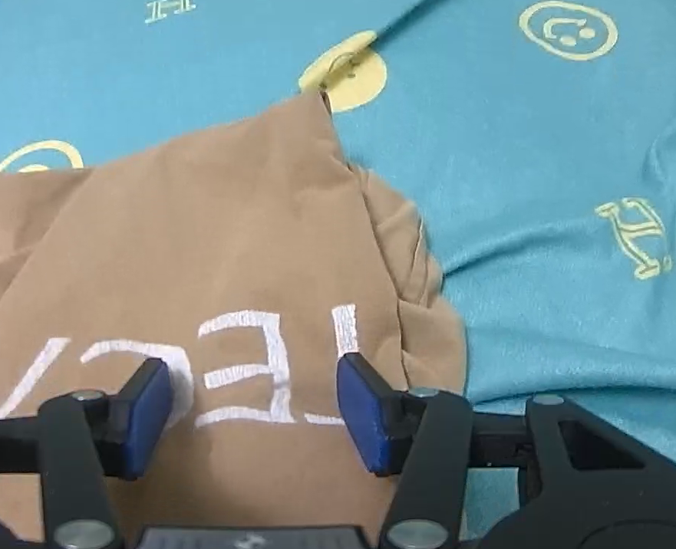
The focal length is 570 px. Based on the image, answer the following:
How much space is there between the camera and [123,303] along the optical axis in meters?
0.168

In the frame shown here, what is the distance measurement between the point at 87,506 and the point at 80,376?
98 millimetres

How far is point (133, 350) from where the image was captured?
156 mm

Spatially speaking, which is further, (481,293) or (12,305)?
(481,293)

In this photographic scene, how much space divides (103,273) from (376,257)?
0.089 m

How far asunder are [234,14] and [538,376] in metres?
0.329

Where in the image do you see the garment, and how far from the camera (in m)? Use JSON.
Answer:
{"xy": [166, 251], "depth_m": 0.182}

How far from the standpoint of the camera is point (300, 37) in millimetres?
352

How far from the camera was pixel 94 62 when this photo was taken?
37.0cm

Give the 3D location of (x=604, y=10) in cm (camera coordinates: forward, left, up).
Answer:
(37.0, -21.1, 19.5)

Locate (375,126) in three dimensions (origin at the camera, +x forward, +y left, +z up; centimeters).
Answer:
(29.5, -2.1, 7.8)

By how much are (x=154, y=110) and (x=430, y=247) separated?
19.1 centimetres

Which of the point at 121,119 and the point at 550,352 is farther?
the point at 121,119

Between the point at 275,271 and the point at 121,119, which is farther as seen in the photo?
the point at 121,119

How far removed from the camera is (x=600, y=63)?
0.336 metres

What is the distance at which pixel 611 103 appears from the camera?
0.313 metres

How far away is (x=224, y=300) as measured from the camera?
0.166 metres

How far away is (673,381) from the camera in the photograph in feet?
0.610
